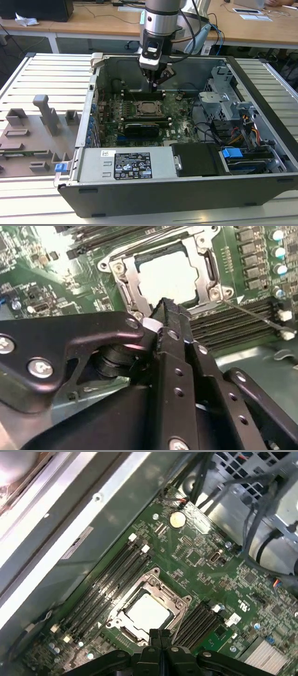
**Need depth of the cpu cover seen at (129, 291) from the camera. [centimeters] No need to be exact.**
~23 cm

**In three-dimensional space, how far apart are the point at (162, 411) and the point at (66, 278) in centimeters? No need to be exact.**
~19 cm

**What distance separates the thin metal rod seen at (256, 315) from the camera in centimeters? No need to be exact.**
~25 cm

**Is it the point at (47, 389) or the point at (102, 262) that's closer to the camera?**
the point at (47, 389)

**How far away from the viewer does the point at (128, 373) sit in centimeters? No need to be exact.**
~11 cm

**how far away is the point at (162, 411) from the camera in this shot
[centimeters] No need to be exact.**
~7 cm

**please estimate depth for the point at (292, 404)
[centimeters] No need to be exact.**
~20 cm

**Checking: how far is the thin metal rod seen at (256, 315) from the cpu cover seen at (129, 291) in centimeters? No need to be exact.**
~12 cm

